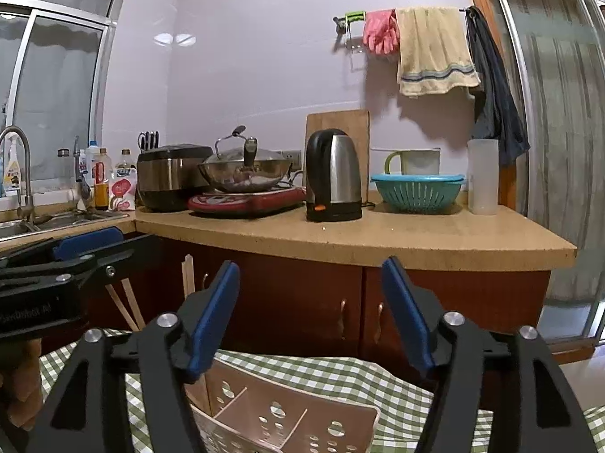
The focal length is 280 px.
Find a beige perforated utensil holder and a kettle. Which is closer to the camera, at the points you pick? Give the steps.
Beige perforated utensil holder: pixel (266, 428), depth ≈ 20.7 cm
Kettle: pixel (330, 155), depth ≈ 65.4 cm
Depths: 20.7 < 65.4
Answer: beige perforated utensil holder
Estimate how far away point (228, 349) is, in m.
0.65
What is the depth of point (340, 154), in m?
0.66
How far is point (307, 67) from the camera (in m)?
1.08
